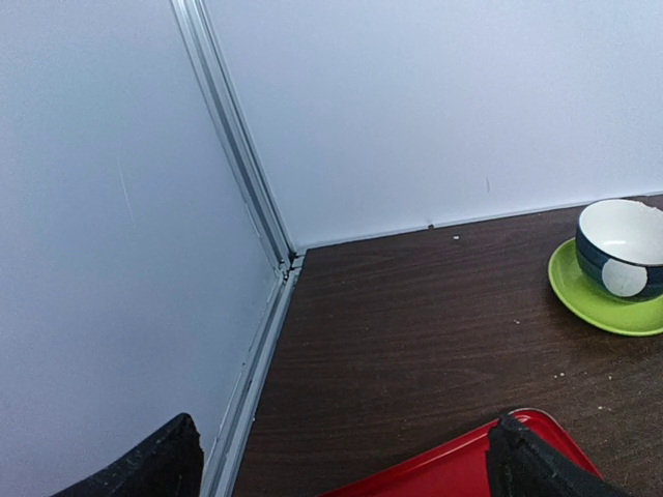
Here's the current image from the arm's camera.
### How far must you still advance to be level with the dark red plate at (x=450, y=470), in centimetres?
5.7 cm

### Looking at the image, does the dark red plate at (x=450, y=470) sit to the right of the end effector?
yes

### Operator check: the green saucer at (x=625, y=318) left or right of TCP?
right

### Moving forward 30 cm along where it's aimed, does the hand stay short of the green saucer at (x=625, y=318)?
no

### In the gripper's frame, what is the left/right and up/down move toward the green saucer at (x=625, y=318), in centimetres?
24.9 cm right, 5.7 cm down

